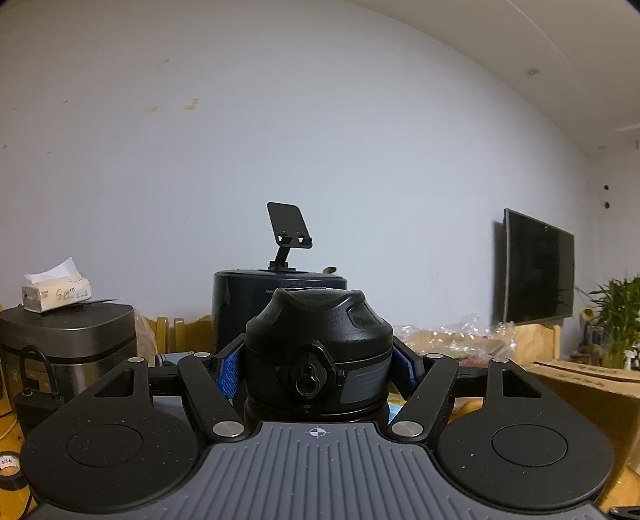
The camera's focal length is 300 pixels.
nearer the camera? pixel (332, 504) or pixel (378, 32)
Pixel (332, 504).
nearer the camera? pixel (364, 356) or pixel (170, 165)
Pixel (364, 356).
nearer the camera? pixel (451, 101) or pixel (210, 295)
Pixel (210, 295).
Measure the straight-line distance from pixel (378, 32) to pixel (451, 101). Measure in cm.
Approx. 48.6 centimetres.
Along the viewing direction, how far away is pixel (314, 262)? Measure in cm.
Approx. 97.4 centimetres.
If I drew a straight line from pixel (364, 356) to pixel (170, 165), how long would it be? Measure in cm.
Approx. 91.2 centimetres.
